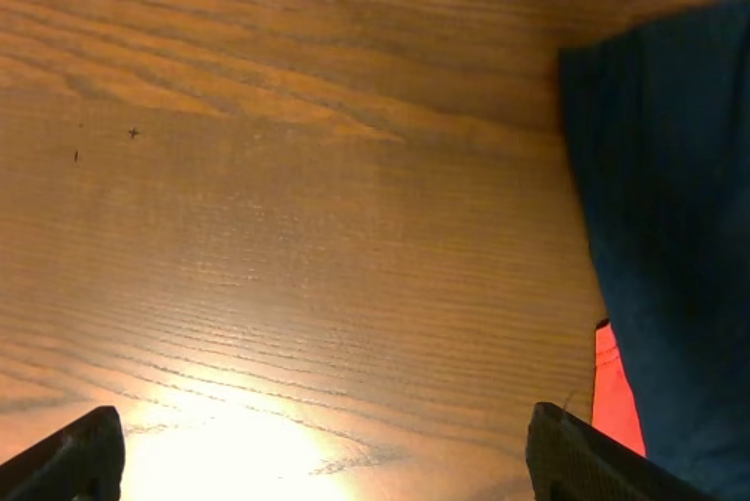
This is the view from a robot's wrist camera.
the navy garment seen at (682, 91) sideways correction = 8.0 in right
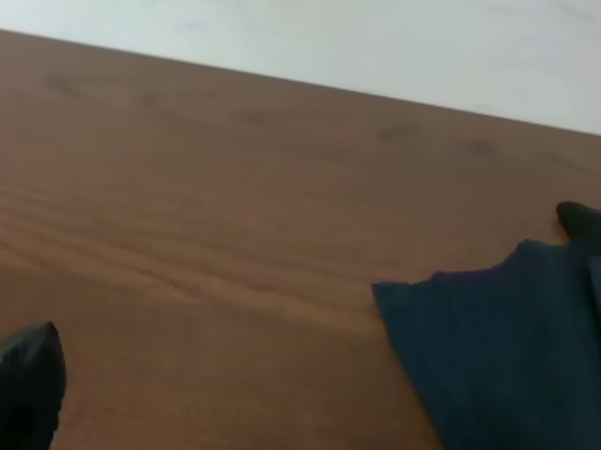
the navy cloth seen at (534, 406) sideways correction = 4.1 in right
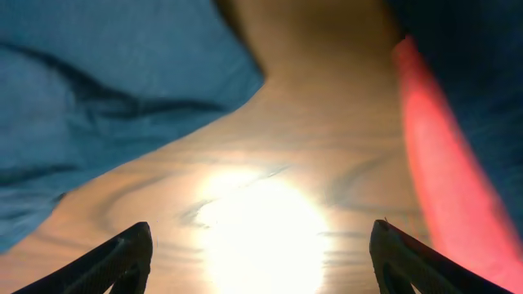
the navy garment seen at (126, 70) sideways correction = 4.9 in left
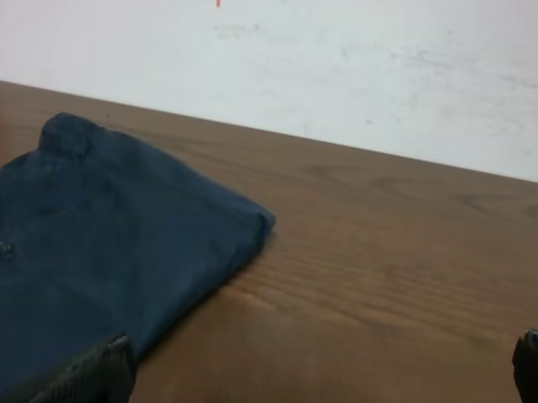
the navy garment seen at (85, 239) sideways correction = 7.4 in left
